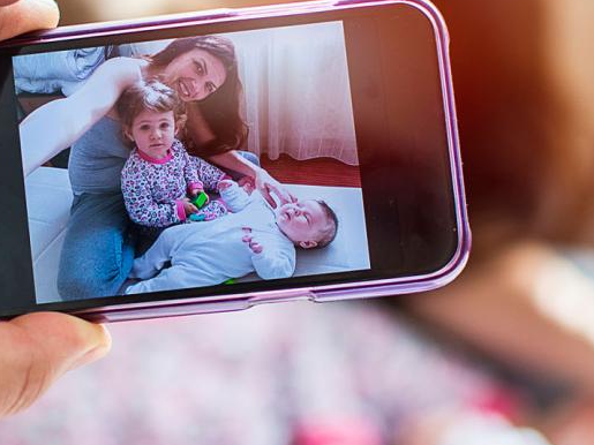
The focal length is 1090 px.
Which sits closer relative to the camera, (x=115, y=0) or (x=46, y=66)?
(x=46, y=66)

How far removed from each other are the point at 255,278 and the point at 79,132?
0.09 meters

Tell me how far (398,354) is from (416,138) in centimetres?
59

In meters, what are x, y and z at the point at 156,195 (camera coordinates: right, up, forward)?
(-0.05, 0.01, 0.39)

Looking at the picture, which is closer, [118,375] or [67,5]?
[67,5]

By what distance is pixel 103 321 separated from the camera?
0.41 metres

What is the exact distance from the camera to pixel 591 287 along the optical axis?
3.37ft

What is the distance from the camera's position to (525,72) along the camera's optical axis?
99 cm

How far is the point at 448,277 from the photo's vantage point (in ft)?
1.41

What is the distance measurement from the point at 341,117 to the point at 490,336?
663mm

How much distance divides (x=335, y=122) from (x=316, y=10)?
0.04 metres

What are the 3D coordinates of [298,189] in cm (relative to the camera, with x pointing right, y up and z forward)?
(0, 1, 40)

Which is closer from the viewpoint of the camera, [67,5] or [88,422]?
[67,5]

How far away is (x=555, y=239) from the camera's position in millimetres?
1151

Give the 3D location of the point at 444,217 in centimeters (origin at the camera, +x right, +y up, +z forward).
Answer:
(6, 0, 43)

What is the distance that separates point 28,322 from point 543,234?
788mm

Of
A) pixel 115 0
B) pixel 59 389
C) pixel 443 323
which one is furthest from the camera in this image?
pixel 443 323

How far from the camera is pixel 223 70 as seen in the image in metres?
0.39

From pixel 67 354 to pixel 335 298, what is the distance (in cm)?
11

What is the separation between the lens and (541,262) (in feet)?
3.45

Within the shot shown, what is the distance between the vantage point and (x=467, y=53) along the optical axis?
909 millimetres

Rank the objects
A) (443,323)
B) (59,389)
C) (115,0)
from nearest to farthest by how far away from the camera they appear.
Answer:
(115,0) < (59,389) < (443,323)

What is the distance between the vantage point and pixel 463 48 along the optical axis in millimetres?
884
